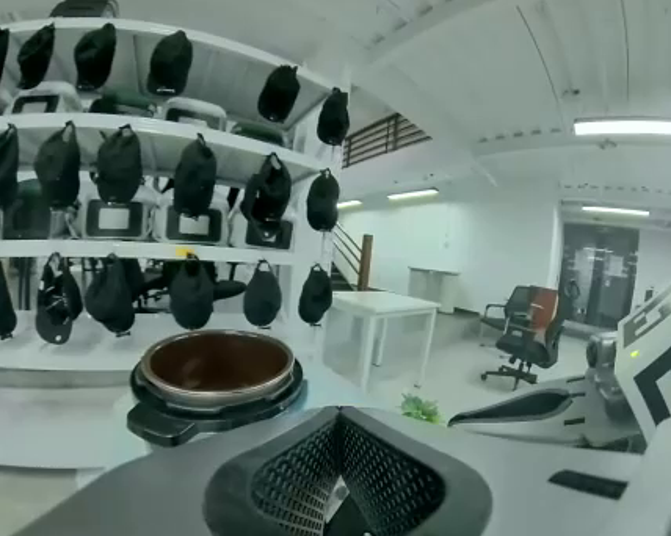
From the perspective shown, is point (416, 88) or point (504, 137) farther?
point (504, 137)

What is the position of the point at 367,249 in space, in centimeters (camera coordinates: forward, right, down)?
(433.1, 58.6, -33.4)

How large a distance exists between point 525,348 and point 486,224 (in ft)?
8.571

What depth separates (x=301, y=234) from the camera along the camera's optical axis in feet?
4.026

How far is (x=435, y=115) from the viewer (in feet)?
7.746

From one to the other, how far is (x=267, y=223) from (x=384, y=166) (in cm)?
408.6

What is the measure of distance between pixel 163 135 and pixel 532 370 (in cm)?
348.1

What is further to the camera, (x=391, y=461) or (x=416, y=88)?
(x=416, y=88)

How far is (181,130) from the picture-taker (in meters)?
0.684

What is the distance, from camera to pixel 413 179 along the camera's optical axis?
4.529 meters

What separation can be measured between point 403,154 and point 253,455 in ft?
14.490

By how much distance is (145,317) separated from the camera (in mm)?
1002

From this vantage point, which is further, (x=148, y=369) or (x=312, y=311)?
(x=312, y=311)

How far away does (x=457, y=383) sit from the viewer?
1949 millimetres

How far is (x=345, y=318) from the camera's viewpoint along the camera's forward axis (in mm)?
3207

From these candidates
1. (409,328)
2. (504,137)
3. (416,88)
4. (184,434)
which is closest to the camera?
(184,434)

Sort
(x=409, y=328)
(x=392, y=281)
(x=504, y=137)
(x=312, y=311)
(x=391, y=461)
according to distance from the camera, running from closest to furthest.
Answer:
1. (x=391, y=461)
2. (x=312, y=311)
3. (x=504, y=137)
4. (x=409, y=328)
5. (x=392, y=281)

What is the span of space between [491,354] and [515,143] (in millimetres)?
2745

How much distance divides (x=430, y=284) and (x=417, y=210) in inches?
60.54

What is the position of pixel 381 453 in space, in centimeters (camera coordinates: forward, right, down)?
(6.9, 1.7, 6.5)

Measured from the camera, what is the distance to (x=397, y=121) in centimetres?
396.5

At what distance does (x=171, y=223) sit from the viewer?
84.8 cm

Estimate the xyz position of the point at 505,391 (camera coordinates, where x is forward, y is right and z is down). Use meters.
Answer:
(1.774, 1.610, 1.126)
